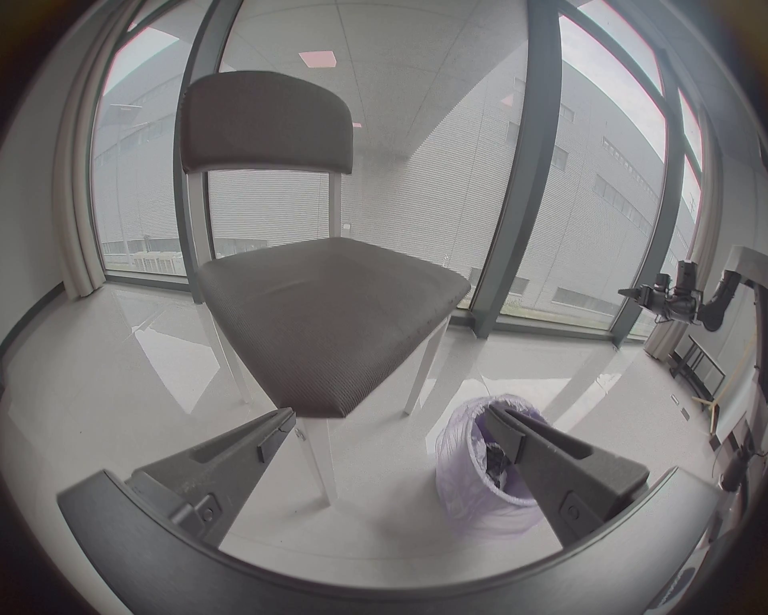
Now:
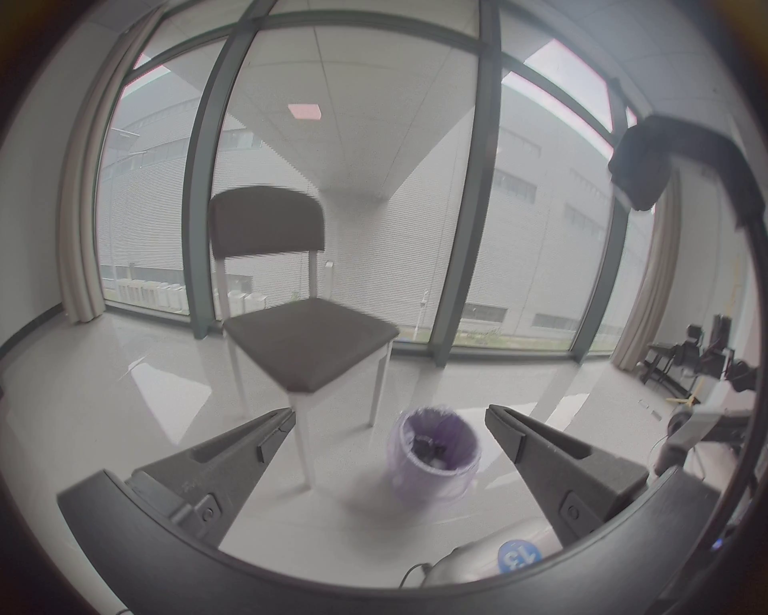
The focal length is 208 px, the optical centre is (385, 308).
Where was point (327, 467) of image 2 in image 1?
[351, 473]
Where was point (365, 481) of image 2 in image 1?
[402, 493]
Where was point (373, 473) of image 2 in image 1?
[411, 481]
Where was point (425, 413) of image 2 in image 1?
[493, 407]
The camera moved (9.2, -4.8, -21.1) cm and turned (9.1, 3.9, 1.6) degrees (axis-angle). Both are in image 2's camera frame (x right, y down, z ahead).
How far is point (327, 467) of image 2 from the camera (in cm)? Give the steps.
Match in image 1: (351, 473)
Lens distortion: too large to triangulate
Estimated depth: about 55.6 cm
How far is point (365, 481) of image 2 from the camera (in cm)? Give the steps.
Match in image 1: (402, 493)
Lens distortion: too large to triangulate
Estimated depth: about 53.1 cm
